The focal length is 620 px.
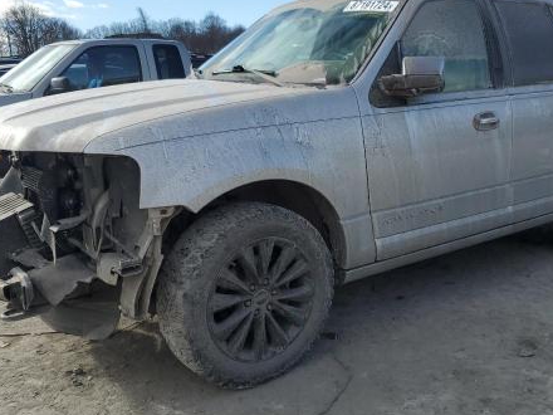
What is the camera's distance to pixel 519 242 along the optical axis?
531cm

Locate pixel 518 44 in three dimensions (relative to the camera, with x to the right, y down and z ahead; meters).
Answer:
(1.62, -1.09, 4.00)

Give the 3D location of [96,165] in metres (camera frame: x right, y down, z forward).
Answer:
(-0.82, -0.19, 2.90)

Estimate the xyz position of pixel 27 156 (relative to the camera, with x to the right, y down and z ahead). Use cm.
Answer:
(-131, -27, 336)

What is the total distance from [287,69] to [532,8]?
6.33 ft

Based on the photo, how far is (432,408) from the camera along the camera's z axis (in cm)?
284

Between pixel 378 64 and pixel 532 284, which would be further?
pixel 532 284

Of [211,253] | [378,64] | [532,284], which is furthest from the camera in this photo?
[532,284]

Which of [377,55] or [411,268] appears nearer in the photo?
[377,55]

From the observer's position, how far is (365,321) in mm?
3848

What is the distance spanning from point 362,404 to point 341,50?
6.26 ft

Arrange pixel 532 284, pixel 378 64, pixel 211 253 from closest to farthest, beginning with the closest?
1. pixel 211 253
2. pixel 378 64
3. pixel 532 284

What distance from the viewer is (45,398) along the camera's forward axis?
3.17 m

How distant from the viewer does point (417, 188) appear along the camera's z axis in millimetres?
3466

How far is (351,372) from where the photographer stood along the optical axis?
3.21 metres

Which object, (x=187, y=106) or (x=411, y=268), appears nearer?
(x=187, y=106)

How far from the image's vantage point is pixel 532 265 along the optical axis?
15.4 ft

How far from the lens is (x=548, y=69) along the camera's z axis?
13.7 ft

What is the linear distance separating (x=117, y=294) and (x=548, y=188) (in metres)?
2.97

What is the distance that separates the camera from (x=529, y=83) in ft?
13.2

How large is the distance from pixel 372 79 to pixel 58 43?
5.39 m

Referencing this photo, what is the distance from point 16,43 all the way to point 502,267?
8638 centimetres

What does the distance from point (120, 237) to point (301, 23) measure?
186cm
